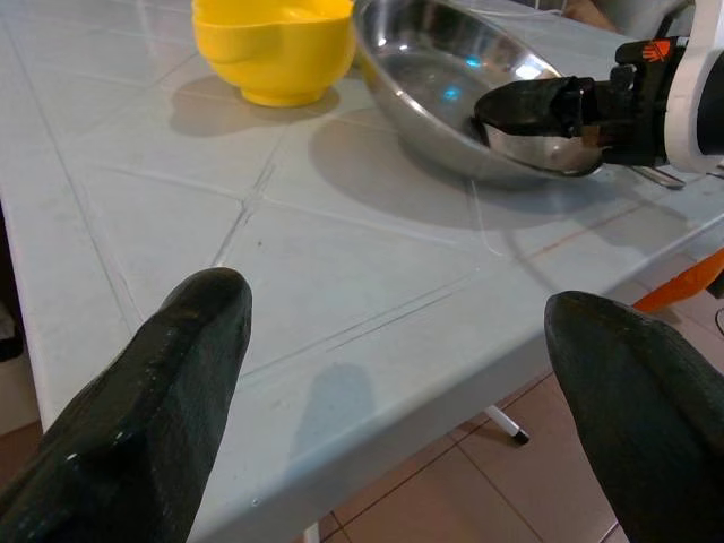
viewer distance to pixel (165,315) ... 0.08 meters
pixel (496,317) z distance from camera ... 0.18 meters
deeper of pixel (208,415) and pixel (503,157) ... Pixel (503,157)
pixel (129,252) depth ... 0.19 meters
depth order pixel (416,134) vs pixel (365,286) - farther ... Pixel (416,134)
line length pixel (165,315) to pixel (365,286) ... 0.12 meters
